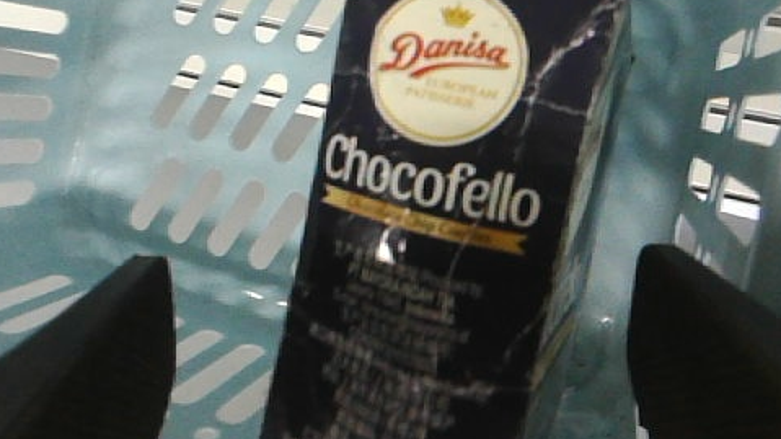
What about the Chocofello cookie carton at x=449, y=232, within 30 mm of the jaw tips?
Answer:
Yes
